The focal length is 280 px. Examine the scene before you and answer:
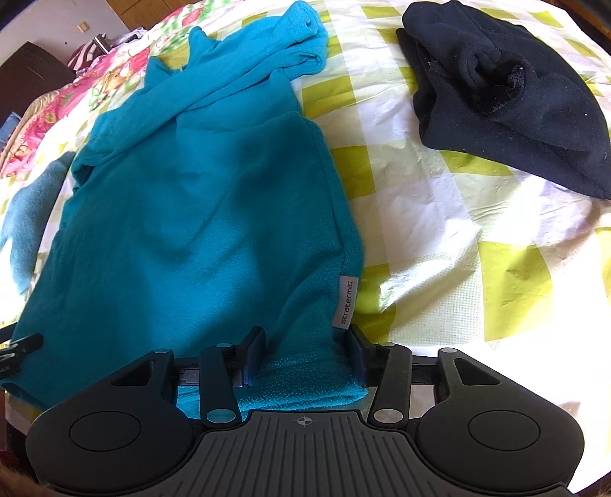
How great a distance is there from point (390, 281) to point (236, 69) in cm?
30.4

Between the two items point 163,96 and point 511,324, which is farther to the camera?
point 163,96

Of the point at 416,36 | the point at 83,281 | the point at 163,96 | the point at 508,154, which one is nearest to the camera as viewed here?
the point at 508,154

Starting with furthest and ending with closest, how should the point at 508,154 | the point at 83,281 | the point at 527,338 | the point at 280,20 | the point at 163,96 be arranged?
the point at 163,96 > the point at 280,20 > the point at 83,281 > the point at 508,154 > the point at 527,338

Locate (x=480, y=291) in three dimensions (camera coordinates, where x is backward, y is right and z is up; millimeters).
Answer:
(-132, 93, -15)

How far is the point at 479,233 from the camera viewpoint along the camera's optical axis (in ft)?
0.47

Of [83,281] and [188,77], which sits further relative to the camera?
[188,77]

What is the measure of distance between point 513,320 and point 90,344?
0.34 meters

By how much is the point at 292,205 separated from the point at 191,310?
0.10m

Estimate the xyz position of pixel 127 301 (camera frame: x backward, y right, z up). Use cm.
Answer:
(-21.5, -15.7, -3.3)

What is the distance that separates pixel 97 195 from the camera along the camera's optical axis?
304mm

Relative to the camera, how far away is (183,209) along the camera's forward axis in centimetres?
23.2

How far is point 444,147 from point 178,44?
2.155 ft

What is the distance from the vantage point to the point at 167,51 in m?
0.47

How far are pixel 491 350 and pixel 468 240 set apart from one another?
6.3 centimetres

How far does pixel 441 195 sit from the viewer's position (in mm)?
159

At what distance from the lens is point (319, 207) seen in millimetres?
164

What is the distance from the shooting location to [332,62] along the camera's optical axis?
264 mm

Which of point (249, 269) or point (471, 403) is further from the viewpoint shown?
point (249, 269)

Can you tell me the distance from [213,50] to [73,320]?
0.43 m

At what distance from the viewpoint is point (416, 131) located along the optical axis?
0.20 metres

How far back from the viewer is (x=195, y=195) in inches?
9.16

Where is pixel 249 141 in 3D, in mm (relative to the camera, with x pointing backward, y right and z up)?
(-223, -48, 104)
